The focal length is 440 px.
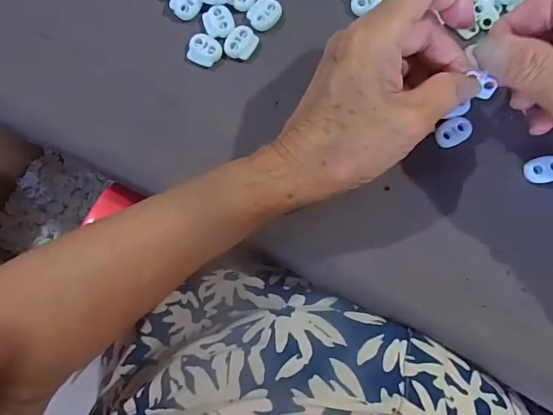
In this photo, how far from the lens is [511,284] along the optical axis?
259 mm

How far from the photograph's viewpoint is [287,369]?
0.787 feet

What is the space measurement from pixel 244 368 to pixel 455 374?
0.390 feet

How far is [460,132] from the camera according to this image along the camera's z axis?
0.884 feet

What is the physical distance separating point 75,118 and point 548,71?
0.475 meters

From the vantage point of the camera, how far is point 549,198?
0.265 meters

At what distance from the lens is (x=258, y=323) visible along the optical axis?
268 millimetres

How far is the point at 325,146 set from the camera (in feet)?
0.694

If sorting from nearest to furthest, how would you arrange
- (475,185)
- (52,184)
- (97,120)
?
(475,185) < (97,120) < (52,184)

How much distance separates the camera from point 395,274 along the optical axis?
26.9 centimetres

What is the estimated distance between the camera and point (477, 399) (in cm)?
24.8

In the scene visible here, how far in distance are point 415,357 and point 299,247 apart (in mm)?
89

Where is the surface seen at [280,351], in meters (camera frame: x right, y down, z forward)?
(0.002, 0.081, 0.247)

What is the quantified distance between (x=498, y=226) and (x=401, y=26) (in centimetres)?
13.2

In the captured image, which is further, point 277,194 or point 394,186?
point 394,186

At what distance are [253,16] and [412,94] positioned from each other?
0.126 meters

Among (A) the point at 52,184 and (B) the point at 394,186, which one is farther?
(A) the point at 52,184

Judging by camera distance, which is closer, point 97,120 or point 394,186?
point 394,186

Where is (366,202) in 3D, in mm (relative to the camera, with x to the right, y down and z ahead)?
(55, -3, 271)

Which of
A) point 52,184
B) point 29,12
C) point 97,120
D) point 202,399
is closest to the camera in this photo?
point 202,399

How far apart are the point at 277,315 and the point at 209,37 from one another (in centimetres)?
18.4

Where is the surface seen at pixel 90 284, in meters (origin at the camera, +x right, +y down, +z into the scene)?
(-0.097, 0.040, 0.225)

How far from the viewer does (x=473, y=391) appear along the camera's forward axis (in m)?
0.251
